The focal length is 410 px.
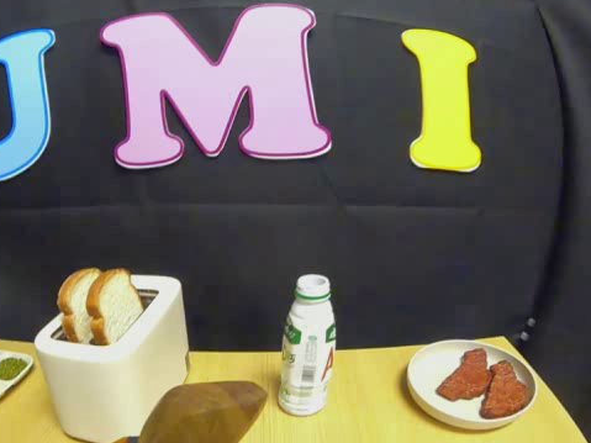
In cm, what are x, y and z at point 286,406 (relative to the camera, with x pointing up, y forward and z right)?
(-27.8, 48.5, 0.4)

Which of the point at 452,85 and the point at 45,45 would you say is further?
the point at 452,85

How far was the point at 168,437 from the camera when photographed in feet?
0.245

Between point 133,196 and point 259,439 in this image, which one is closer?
point 259,439

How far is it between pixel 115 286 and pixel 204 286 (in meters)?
0.325

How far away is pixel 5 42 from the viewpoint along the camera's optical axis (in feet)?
1.786

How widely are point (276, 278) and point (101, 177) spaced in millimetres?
394

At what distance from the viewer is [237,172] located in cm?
70.3

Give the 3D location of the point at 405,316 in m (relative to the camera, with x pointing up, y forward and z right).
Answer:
(-0.220, 0.826, 0.251)

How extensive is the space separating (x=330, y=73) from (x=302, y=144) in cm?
16.8

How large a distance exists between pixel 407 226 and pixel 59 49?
0.768 m

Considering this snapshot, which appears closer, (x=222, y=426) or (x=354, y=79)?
(x=222, y=426)

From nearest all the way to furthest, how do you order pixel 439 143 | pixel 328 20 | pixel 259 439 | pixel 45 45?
pixel 259 439 < pixel 45 45 < pixel 328 20 < pixel 439 143

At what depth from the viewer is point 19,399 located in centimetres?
41.7

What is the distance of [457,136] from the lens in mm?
771

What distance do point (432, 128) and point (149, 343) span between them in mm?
681

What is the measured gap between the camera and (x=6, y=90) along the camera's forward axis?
0.567m

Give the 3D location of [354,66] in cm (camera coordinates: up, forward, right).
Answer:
(33.3, 70.8, 13.5)

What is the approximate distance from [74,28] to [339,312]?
0.817m

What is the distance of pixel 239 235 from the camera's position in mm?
725

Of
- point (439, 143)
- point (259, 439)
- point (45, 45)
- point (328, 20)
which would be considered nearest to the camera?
point (259, 439)

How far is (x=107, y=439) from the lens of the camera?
14.18 inches

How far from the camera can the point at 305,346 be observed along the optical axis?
0.459 meters
